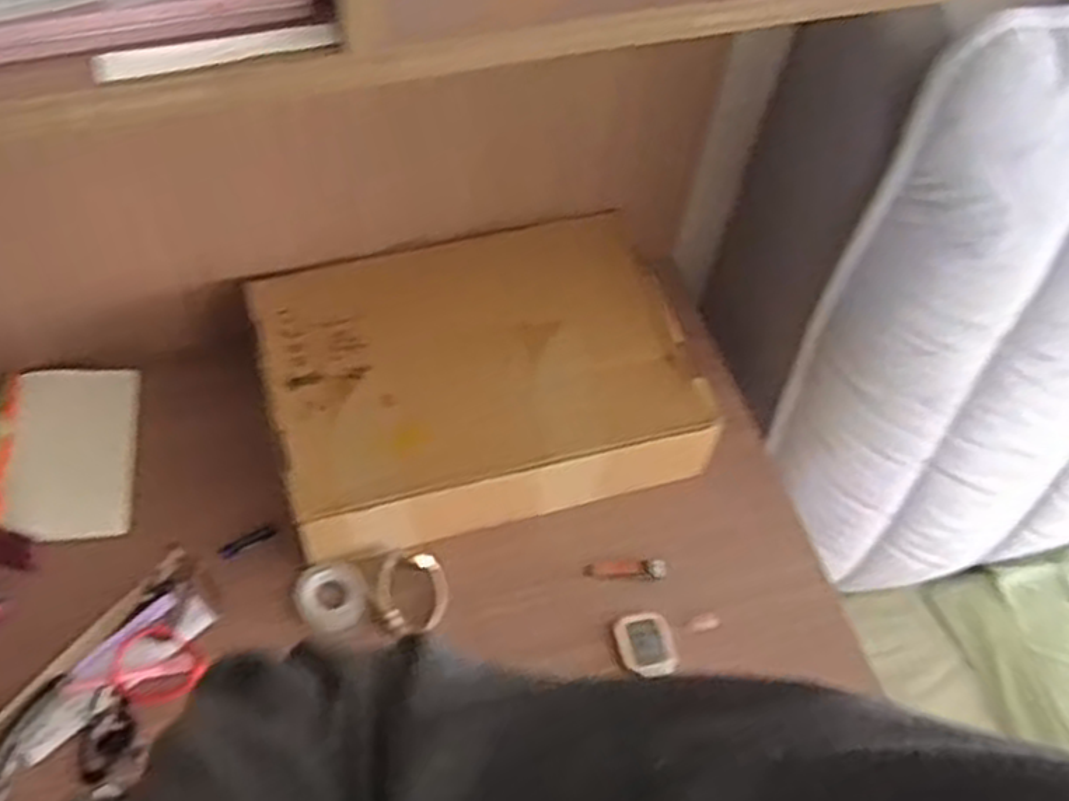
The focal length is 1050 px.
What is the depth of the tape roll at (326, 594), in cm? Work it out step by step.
Opposite edges: (291, 596), (370, 596)
Real size ~ 5.8 cm
Size in the image = 370 - 291 = 79 px
Distance from the camera = focal length * real size / size in the image = 1050 * 5.8 / 79 = 77.1 cm
